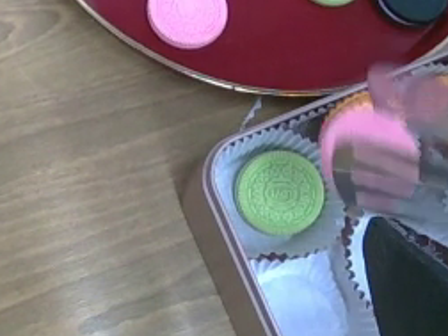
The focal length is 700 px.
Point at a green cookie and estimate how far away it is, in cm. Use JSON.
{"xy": [281, 192], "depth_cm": 35.4}
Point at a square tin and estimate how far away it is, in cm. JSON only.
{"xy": [223, 239], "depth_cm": 31.3}
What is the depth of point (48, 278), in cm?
34.1
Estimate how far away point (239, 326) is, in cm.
33.8
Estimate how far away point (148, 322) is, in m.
0.34
